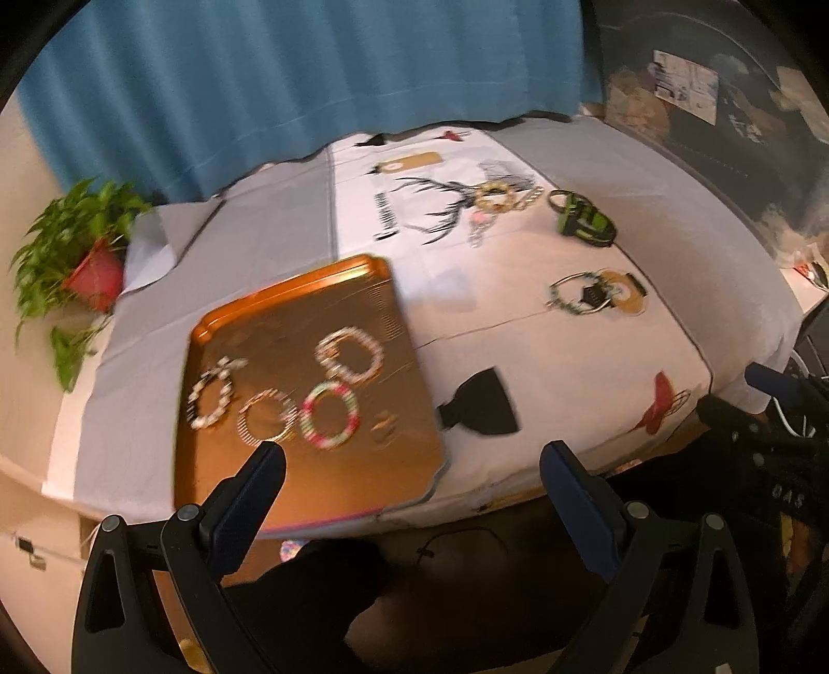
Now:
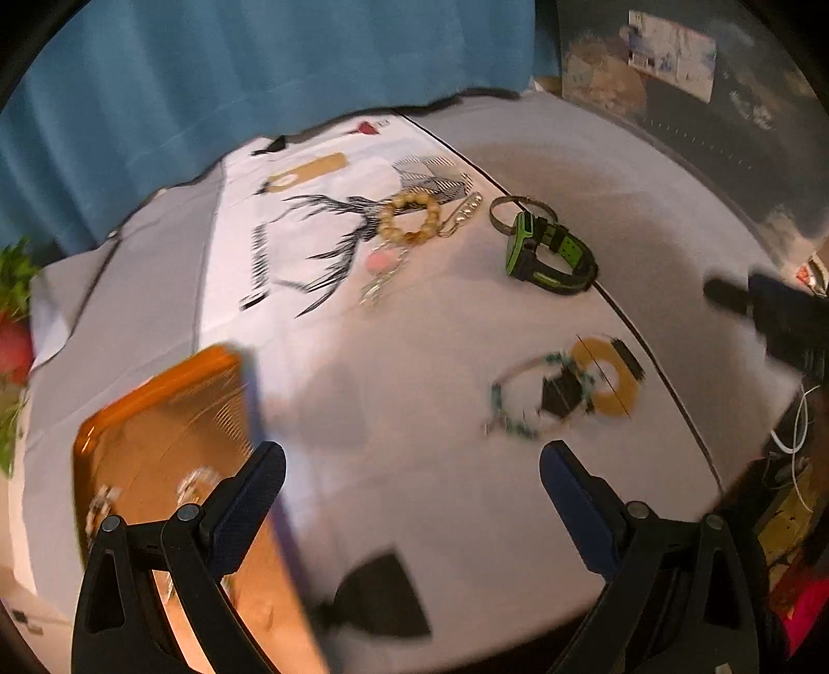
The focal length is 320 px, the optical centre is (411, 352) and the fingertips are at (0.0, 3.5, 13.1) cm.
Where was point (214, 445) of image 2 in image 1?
[359, 314]
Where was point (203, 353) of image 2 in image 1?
[351, 259]
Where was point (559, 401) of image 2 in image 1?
[593, 299]
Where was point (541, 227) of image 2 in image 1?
[581, 206]
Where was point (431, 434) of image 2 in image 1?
[516, 306]
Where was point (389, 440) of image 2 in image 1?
[490, 309]
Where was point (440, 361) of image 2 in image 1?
[520, 272]
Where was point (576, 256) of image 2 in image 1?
[603, 225]
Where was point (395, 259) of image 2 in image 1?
[487, 219]
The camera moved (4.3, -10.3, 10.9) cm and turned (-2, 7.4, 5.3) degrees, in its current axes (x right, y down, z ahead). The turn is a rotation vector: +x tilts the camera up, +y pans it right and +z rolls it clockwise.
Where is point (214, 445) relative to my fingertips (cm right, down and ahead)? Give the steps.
Match in image 1: (359, 314)
Lens distortion: too large to triangulate
Depth ≈ 18.2 cm
Right of the camera ≈ -13.5 cm
Down from the camera ≈ 6.4 cm
From the fingertips = (right, down, depth) − fingertips = (-13.5, 6.4, 18.2) − (0.0, 3.5, 13.1) = (-13.5, 2.9, 5.1) cm
If I closed now, would that point be between the fingertips? no
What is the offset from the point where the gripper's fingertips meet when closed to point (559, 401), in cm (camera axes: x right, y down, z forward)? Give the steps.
Match in image 1: (593, 299)
Lens distortion: too large to triangulate
Depth ≈ 17.2 cm
Right of the camera ≈ 8.7 cm
Down from the camera ≈ 2.9 cm
From the fingertips = (right, down, depth) − fingertips = (8.7, 2.9, 17.2) − (0.0, 3.5, 13.1) = (8.7, -0.6, 4.1) cm
If I closed now, would that point be between the fingertips? no
